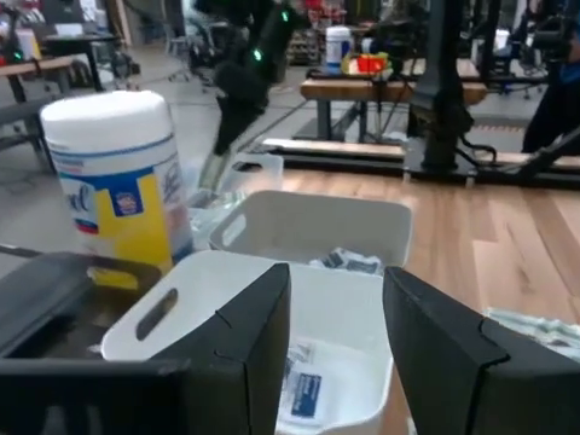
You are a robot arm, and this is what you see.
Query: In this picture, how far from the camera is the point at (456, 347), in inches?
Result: 2.6
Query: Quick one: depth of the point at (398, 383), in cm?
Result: 31.6
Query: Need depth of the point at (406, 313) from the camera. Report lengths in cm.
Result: 8.6
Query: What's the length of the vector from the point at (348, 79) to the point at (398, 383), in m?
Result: 1.620
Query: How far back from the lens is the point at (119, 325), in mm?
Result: 284
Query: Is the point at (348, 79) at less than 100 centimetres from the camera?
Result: no
